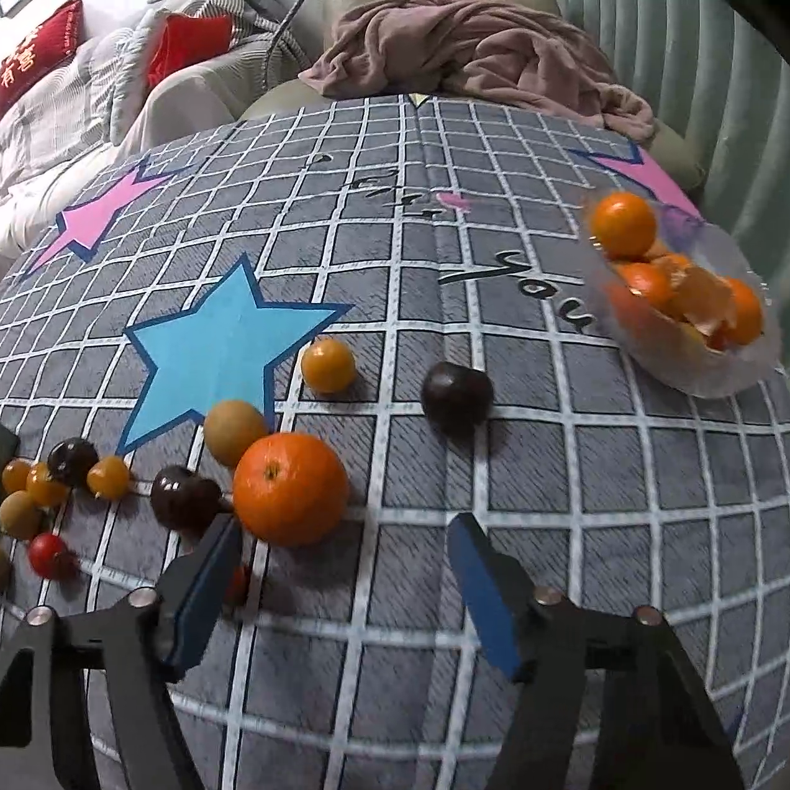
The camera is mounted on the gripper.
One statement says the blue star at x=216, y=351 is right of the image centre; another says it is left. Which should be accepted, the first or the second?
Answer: The second.
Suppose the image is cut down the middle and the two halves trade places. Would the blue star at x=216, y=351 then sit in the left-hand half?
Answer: No.
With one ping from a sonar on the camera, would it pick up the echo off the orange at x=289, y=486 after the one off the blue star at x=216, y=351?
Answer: No.
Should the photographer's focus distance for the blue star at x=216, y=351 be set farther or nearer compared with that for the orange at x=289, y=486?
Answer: Farther.
